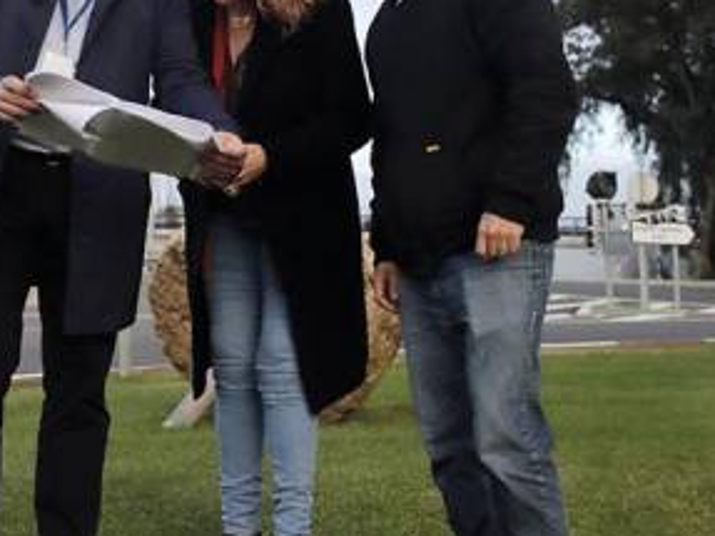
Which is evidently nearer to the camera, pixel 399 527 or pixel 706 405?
pixel 399 527

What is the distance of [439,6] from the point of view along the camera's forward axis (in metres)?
2.98

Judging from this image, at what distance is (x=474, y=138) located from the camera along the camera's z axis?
2.94 metres

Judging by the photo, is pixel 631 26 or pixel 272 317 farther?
pixel 631 26

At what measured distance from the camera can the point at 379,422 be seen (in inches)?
289

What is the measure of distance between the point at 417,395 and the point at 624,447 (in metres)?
3.26

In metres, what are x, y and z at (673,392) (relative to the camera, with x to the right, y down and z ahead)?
(2.04, 0.81, 9.28)

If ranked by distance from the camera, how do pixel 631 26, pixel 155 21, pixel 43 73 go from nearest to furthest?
pixel 43 73, pixel 155 21, pixel 631 26

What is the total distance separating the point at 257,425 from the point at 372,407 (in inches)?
189

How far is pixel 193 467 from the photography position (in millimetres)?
5416

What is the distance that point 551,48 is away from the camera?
9.47 ft

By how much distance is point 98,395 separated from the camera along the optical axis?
3.16 metres

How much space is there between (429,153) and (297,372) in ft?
2.25

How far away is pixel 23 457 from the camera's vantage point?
5.70 m

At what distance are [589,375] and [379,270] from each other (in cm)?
798

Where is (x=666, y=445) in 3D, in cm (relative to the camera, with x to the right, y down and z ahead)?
(134, 79, 628)

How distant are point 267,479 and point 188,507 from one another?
0.53 meters

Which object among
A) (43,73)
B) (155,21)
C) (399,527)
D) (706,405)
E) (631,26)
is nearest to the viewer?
(43,73)

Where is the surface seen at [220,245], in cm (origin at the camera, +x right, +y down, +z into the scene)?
(-35, -6, 330)

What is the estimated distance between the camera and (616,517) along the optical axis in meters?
4.43

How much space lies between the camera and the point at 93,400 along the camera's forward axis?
10.4 ft

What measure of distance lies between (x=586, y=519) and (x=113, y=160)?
2259mm

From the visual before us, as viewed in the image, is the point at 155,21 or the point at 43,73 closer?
the point at 43,73
